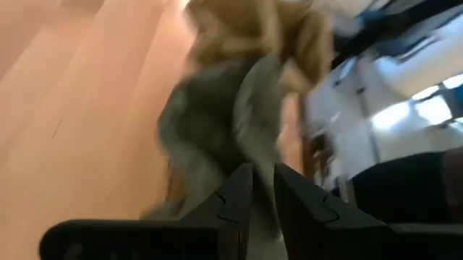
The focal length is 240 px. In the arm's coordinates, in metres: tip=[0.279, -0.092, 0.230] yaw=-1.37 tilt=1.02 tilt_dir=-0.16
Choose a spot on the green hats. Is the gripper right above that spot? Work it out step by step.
Green hats: pixel (216, 123)
Spot straight below the gripper: (143, 239)
Offset right in the image ≈ 0.014 m
Offset up in the image ≈ 0.079 m
Image right, in the arm's axes = (cos(yaw), sin(yaw)) = (cos(-1.37), sin(-1.37)) = (0.199, -0.980)
Image up, in the arm's axes = (-sin(yaw), cos(yaw)) = (0.980, 0.199)
Move = offset right · image right + offset up · image up = 0.014 · (0.199, -0.980) + 0.079 · (0.980, 0.199) = (0.080, 0.002) m
New position = tip + move = (0.279, -0.092) + (0.080, 0.002) = (0.359, -0.090) m
Distance to move = √(0.080² + 0.002²) = 0.080 m
Lined up (within 0.02 m)? 0.080 ≥ 0.02, so no
